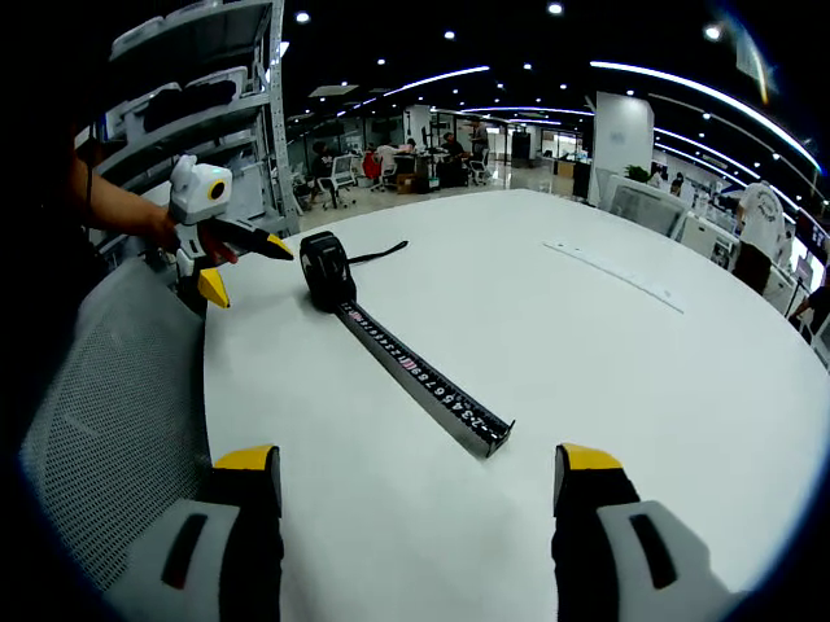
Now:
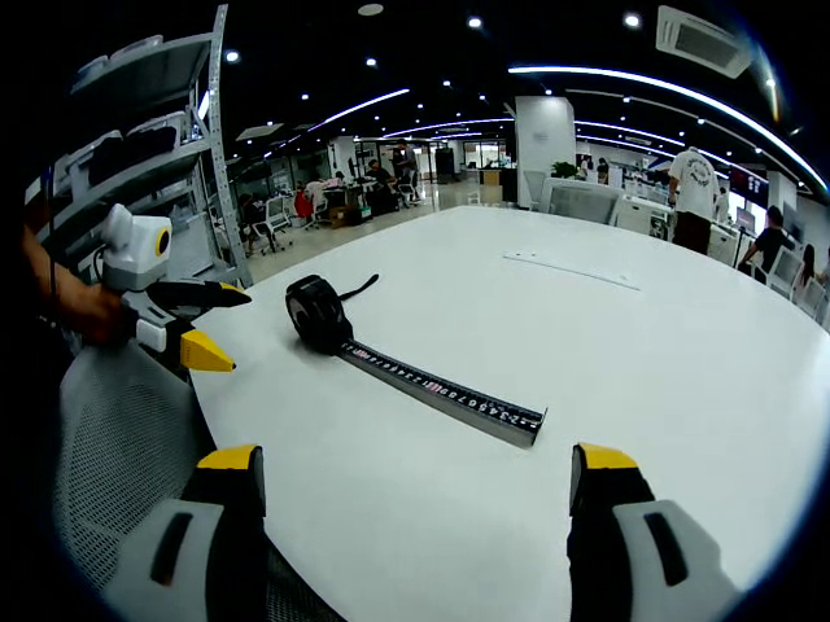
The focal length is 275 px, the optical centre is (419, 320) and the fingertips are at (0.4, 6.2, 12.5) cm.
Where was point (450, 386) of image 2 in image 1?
[424, 367]
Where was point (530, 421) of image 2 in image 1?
[492, 429]
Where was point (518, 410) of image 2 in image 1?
[484, 412]
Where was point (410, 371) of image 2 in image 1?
[393, 342]
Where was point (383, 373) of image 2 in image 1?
[368, 339]
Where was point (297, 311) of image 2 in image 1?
[306, 264]
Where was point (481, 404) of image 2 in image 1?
[448, 395]
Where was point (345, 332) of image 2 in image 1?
[349, 292]
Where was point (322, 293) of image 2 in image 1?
[328, 250]
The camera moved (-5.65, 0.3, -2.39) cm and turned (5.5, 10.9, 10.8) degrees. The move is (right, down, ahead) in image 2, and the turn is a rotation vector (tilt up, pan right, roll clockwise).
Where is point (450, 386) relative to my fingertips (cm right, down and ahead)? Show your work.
In image 1: (424, 367)
Lens distortion: small
With the camera's turn undone = (424, 367) rotated by (-5.5, -10.9, -10.8) degrees = (383, 399)
Disparity in x = 383 − 450 = -67 px
Pixels from centre = 383 − 419 = -36 px
Depth = (focal length × move right − pixels from centre × move ahead) ÷ disparity = (275 × (-5.65) − (-36) × (-2.39)) ÷ (-67) = (-1553.75 − 86.04) ÷ (-67) = -1639.79 ÷ (-67) = 24.5 cm
Right of the camera ≈ 2.8 cm
Down from the camera ≈ 6.1 cm
Offset = (right, down, depth) − fingertips = (2.8, 6.1, 24.5) − (0.4, 6.2, 12.5) = (2.4, -0.1, 12.0) cm
Between the fingers? no
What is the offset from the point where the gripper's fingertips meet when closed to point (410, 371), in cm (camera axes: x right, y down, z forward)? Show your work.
In image 1: (393, 342)
Lens distortion: small
With the camera's turn undone = (393, 342) rotated by (-5.5, -10.9, -10.8) degrees = (346, 380)
Disparity in x = 346 − 410 = -64 px
Pixels from centre = 346 − 419 = -73 px
Depth = (focal length × move right − pixels from centre × move ahead) ÷ disparity = (275 × (-5.65) − (-73) × (-2.39)) ÷ (-64) = (-1553.75 − 174.47) ÷ (-64) = -1728.22 ÷ (-64) = 27.0 cm
Right of the camera = (x − centre x) × depth ÷ focal length = (410 − 419) × 27.0 ÷ 275 = -0.9 cm
Down from the camera = (y − centre y) × depth ÷ focal length = (371 − 320) × 27.0 ÷ 275 = 5.0 cm
Offset = (right, down, depth) − fingertips = (-0.9, 5.0, 27.0) − (0.4, 6.2, 12.5) = (-1.3, -1.2, 14.5) cm
Between the fingers? no
